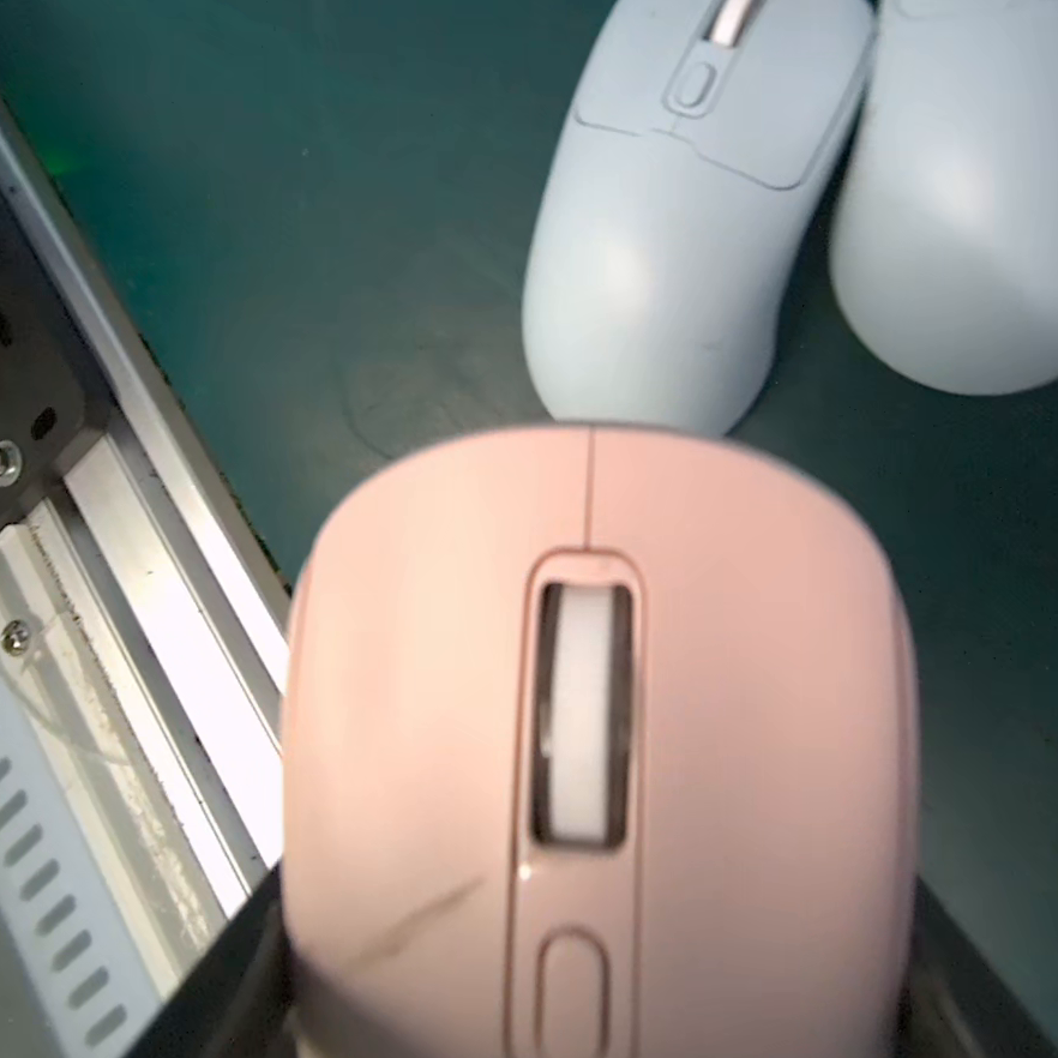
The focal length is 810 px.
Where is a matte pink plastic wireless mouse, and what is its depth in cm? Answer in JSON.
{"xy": [595, 745], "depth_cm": 7.1}
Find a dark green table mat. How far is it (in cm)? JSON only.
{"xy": [292, 61], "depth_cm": 23.3}
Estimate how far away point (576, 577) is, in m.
0.075
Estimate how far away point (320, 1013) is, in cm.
7.3
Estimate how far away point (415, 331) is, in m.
0.216
